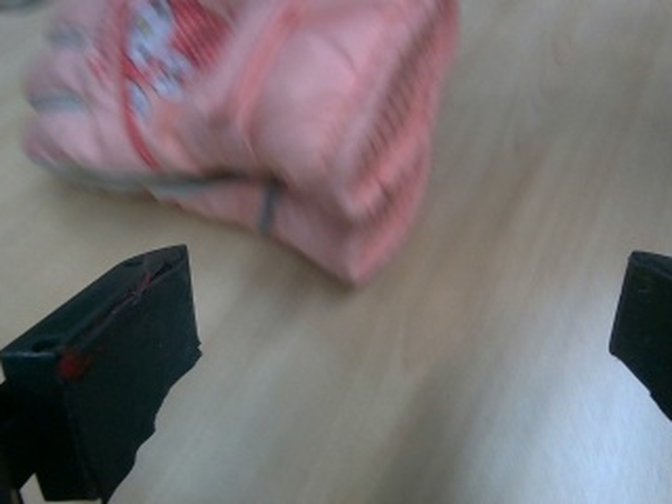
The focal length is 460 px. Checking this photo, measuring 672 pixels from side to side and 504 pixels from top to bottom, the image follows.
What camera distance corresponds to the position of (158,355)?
0.080 meters

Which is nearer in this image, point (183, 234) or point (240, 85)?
point (240, 85)

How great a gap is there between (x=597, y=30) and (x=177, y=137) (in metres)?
0.269

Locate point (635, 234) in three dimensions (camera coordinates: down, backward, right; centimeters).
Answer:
(-0.8, -20.2, 13.8)

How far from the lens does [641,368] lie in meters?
0.083

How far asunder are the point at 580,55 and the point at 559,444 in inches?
9.11

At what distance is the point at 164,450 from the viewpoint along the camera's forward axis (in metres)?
0.174

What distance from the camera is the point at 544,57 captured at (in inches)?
10.72

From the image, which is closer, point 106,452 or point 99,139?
point 106,452

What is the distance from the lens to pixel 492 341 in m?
0.183

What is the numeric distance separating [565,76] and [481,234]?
128 mm

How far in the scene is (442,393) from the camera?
0.174 m

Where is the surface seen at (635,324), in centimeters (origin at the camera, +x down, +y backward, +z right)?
(1.4, -8.3, 5.7)

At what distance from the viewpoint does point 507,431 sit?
0.164m

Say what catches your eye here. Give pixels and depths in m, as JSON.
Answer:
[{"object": "blurred gloves", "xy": [263, 116], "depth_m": 0.162}]

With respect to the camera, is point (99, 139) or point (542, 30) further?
point (542, 30)

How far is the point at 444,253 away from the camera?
0.679 ft

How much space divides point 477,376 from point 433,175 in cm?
10.5
